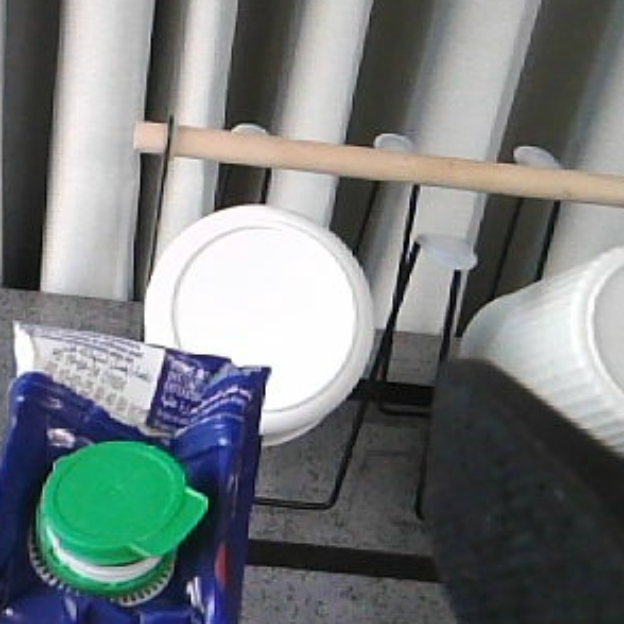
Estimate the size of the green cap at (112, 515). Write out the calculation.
True size ≈ 3.3 cm
Endpoints: (70, 585), (155, 448)
Size in the image = √((155 − 70)² + (585 − 448)²) = 161 px
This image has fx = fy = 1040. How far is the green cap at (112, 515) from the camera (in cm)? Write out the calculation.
Depth = focal length × true size ÷ size in the image = 1040 × 3.3 ÷ 161 = 21.3 cm
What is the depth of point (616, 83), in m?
0.581
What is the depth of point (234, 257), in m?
0.400
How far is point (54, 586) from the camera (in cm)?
21.6
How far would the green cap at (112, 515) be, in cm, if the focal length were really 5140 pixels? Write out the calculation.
Depth = focal length × true size ÷ size in the image = 5140 × 3.3 ÷ 161 = 105.4 cm
